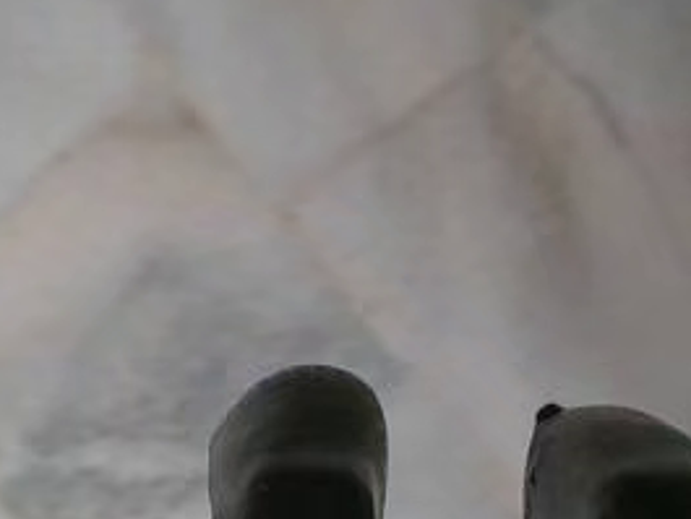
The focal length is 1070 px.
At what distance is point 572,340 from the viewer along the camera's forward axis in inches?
26.58

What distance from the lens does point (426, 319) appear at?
68.1cm

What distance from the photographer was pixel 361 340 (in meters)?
0.680

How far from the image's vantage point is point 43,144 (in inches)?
28.15

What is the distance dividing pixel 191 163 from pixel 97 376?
0.153 m

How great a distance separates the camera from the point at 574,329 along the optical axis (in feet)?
2.219

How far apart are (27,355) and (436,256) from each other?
27.3cm

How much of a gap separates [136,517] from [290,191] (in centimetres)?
23.2

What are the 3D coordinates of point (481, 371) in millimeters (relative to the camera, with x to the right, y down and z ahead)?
(87, 72, 674)

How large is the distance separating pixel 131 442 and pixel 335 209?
199 millimetres

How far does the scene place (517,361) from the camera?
2.210 feet

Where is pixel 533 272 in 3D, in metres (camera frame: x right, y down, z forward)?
(0.122, 0.009, 0.685)

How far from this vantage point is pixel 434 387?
67.3 centimetres

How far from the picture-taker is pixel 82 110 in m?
0.718

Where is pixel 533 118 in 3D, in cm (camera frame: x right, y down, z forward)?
(12.5, -9.2, 70.7)

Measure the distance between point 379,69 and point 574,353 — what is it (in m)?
0.228

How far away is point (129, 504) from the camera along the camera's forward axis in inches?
26.26

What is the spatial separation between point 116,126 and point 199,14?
0.095m
